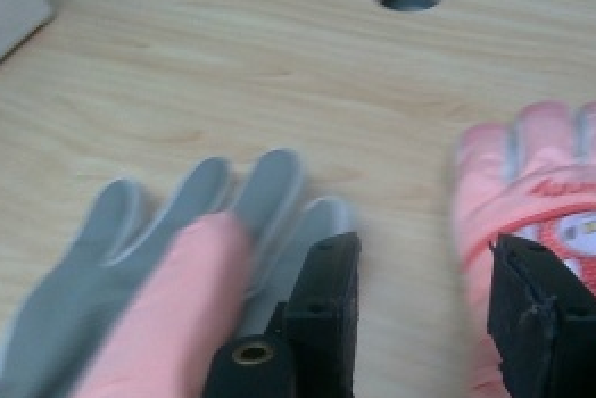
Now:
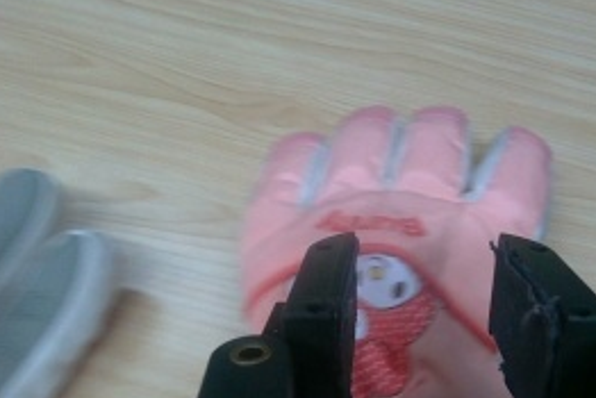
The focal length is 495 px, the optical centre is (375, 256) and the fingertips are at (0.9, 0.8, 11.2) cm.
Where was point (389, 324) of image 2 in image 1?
out of view
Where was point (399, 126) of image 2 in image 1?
[575, 116]
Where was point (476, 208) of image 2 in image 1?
out of view
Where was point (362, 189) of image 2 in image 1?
[563, 164]
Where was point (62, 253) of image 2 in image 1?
[316, 214]
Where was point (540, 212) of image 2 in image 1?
out of view
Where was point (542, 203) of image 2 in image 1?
out of view
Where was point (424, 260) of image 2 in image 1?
out of view
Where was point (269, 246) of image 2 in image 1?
[485, 211]
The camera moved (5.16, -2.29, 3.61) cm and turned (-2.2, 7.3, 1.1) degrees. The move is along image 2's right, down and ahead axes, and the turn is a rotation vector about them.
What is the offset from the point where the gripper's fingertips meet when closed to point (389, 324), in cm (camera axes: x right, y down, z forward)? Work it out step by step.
Same point in image 1: out of view, so can't triangulate
Estimated depth ≈ 13.4 cm
Right of the camera = (x − centre x) × depth ÷ focal length = (389 − 375) × 13.4 ÷ 495 = 0.4 cm
Down from the camera = (y − centre y) × depth ÷ focal length = (324 − 256) × 13.4 ÷ 495 = 1.8 cm
Offset = (right, down, depth) − fingertips = (0.4, 1.8, 13.4) − (0.9, 0.8, 11.2) = (-0.5, 1.0, 2.2) cm
Is that point where the fingertips would close? no
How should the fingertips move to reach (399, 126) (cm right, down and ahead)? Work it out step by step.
Same point in image 1: (575, 116)
Lens distortion: small
With the camera's turn undone = (575, 116) rotated by (2.2, -7.3, -1.1) degrees = (504, 98)
Disparity in x = 504 − 399 = 105 px
Pixels from centre = 504 − 375 = 129 px
Depth = (focal length × move right − pixels from centre × move ahead) ÷ disparity = (495 × 5.16 − 129 × 3.61) ÷ 105 = (2554.2 − 465.69) ÷ 105 = 2088.51 ÷ 105 = 19.9 cm
Right of the camera = (x − centre x) × depth ÷ focal length = (399 − 375) × 19.9 ÷ 495 = 1.0 cm
Down from the camera = (y − centre y) × depth ÷ focal length = (126 − 256) × 19.9 ÷ 495 = -5.2 cm
Offset = (right, down, depth) − fingertips = (1.0, -5.2, 19.9) − (0.9, 0.8, 11.2) = (0.1, -6.0, 8.7) cm
Is that point where the fingertips would close? no
